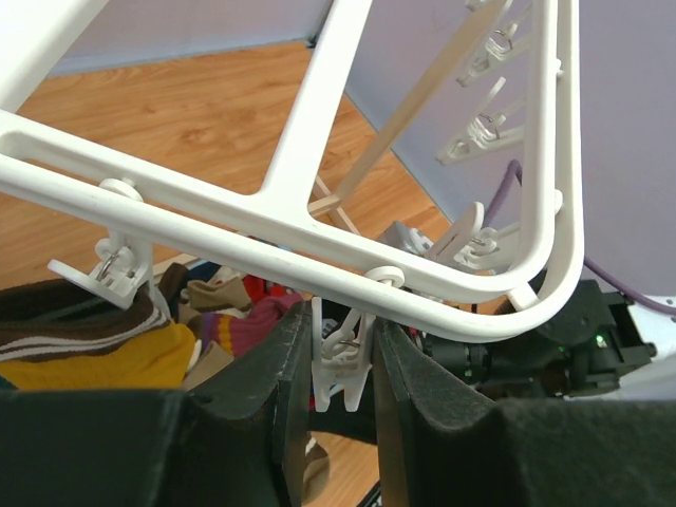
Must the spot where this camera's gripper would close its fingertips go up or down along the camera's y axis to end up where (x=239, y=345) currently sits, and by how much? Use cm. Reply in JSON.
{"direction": "down", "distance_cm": 7.2}

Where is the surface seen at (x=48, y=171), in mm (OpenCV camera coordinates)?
(-68, -19, 107)

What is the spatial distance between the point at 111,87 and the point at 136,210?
0.682 meters

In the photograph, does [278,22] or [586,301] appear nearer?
[586,301]

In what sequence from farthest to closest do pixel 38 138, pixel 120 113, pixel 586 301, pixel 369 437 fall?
pixel 120 113, pixel 369 437, pixel 586 301, pixel 38 138

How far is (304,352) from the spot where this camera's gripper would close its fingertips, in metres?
0.030

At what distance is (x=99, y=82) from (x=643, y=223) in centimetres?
87.8

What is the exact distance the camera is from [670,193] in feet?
2.263

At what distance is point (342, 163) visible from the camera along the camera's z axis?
838mm

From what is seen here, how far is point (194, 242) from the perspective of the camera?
0.371 ft

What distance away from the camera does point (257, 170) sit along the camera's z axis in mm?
734

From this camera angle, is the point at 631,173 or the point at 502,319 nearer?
the point at 502,319

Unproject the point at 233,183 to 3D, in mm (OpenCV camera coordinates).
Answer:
(-159, -107, 700)

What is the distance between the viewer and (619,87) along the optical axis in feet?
2.234

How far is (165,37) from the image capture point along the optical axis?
29.13 inches

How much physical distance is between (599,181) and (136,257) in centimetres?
80.2

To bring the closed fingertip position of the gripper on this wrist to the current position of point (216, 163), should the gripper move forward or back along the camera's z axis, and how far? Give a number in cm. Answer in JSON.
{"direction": "forward", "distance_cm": 55.4}

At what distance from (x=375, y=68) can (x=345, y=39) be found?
877mm

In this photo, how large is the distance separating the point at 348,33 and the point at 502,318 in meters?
0.104

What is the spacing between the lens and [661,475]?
30 millimetres

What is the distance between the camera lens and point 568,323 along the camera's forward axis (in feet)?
0.993

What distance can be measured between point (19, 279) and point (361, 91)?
754mm

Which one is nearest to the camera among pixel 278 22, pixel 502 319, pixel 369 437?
pixel 502 319

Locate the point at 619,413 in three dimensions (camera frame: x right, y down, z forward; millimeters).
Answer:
(21, 12, 33)

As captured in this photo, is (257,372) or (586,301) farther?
(586,301)

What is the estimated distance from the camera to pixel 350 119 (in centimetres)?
91.2

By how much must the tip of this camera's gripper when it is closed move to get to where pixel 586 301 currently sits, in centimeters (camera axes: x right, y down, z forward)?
(17.3, 1.4, 16.7)
